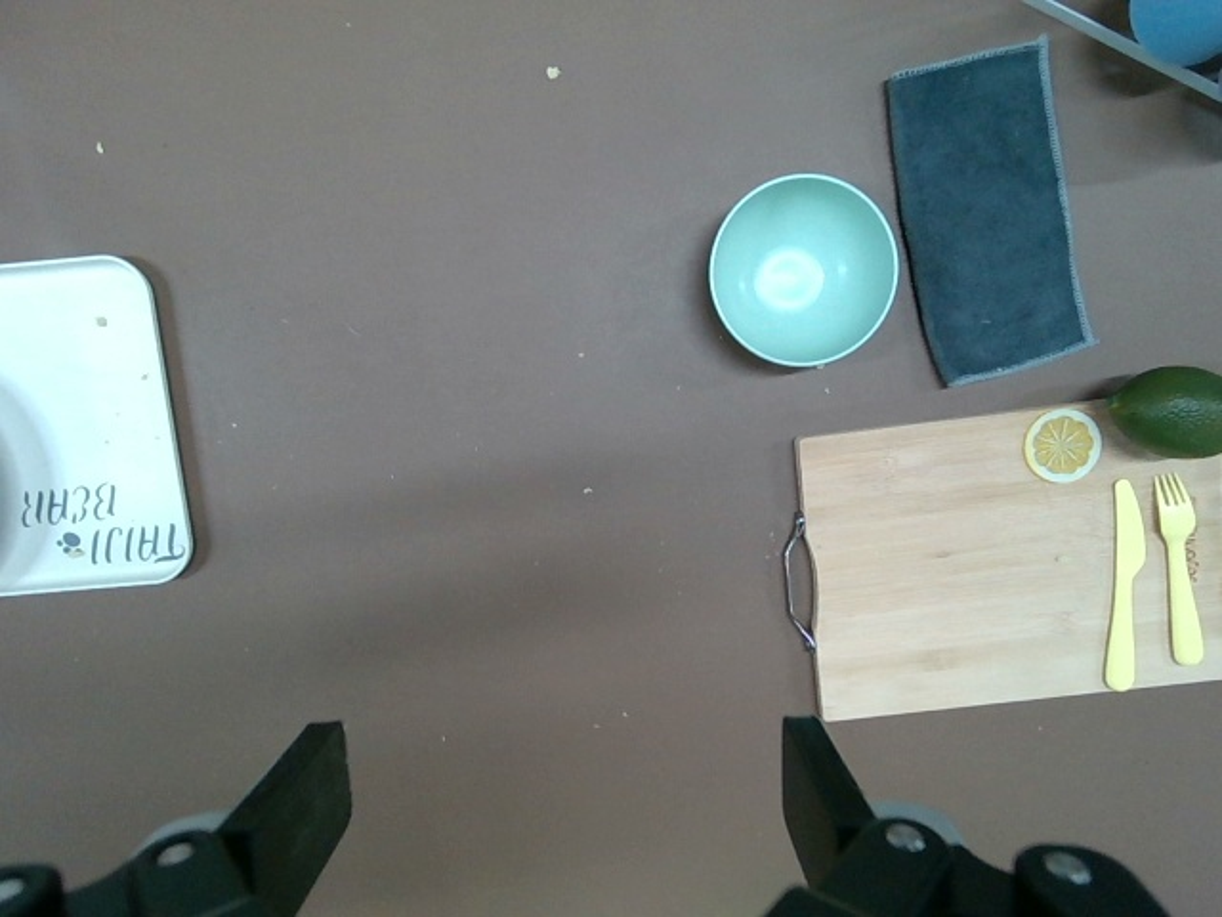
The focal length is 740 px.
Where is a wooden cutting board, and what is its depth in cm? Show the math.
Location: (965, 568)
Edge pixels: (1003, 415), (1032, 698)
Apparent size = √((1032 - 1003)² + (698 - 415)²) = 284 px
Real size ≈ 23.5 cm
Depth = focal length · real size / apparent size = 740 · 23.5 / 284 = 61.2 cm
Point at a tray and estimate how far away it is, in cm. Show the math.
Location: (90, 472)
Edge pixels: (71, 258), (98, 587)
Apparent size = √((98 - 71)² + (587 - 258)²) = 330 px
Real size ≈ 26.6 cm
Depth = focal length · real size / apparent size = 740 · 26.6 / 330 = 59.6 cm
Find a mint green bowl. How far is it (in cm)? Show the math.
Location: (804, 266)
Edge pixels: (804, 174), (804, 365)
Apparent size = 365 - 174 = 191 px
Real size ≈ 13.5 cm
Depth = focal length · real size / apparent size = 740 · 13.5 / 191 = 52.3 cm
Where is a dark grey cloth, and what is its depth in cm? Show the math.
Location: (974, 125)
Edge pixels: (962, 59), (1012, 370)
Apparent size = √((1012 - 962)² + (370 - 59)²) = 315 px
Real size ≈ 23.6 cm
Depth = focal length · real size / apparent size = 740 · 23.6 / 315 = 55.4 cm
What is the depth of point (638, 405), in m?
0.586
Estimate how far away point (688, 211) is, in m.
0.566
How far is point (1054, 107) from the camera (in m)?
0.550
